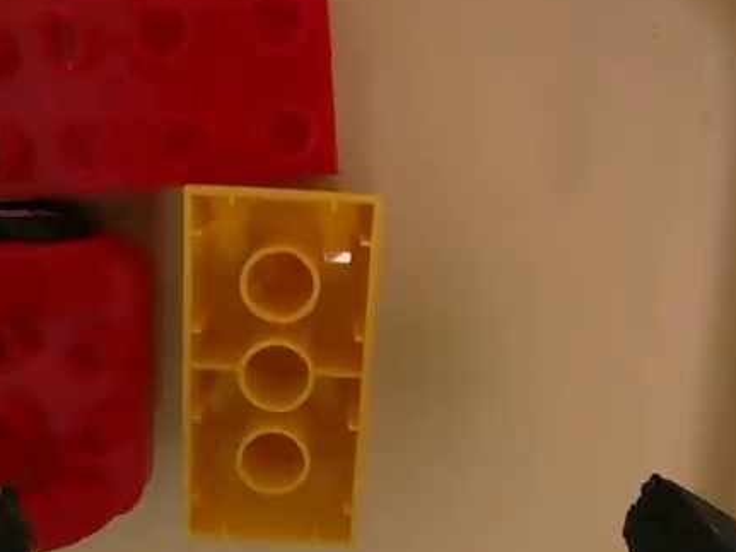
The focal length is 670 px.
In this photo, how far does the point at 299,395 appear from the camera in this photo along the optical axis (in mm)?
113

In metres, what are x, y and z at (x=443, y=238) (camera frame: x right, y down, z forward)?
(0.014, -0.007, 0.132)

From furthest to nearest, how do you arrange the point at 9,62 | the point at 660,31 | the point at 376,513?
the point at 376,513 > the point at 660,31 > the point at 9,62

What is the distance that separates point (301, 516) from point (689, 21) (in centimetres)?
11.2

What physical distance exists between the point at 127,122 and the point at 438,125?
5.6cm

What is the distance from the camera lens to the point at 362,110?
12.5cm

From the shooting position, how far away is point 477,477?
0.476ft

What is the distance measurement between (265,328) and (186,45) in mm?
48

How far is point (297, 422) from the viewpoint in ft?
0.385

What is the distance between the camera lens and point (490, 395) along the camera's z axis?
0.461 feet

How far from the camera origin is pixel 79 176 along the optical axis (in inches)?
4.20

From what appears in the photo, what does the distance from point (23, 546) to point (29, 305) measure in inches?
1.53

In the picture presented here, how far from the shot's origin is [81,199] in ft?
0.411

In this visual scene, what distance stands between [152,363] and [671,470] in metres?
0.111

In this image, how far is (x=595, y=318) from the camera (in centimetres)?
13.7

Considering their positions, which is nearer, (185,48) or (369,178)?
(185,48)

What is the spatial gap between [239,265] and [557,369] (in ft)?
0.226

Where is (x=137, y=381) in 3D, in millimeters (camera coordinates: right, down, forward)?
(-43, 20, 120)

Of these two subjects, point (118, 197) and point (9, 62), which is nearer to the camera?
point (9, 62)

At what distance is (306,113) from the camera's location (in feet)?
0.352

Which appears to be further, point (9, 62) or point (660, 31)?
point (660, 31)

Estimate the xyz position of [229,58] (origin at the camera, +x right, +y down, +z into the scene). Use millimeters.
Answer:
(-22, -34, 104)

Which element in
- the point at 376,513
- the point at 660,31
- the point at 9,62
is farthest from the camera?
the point at 376,513
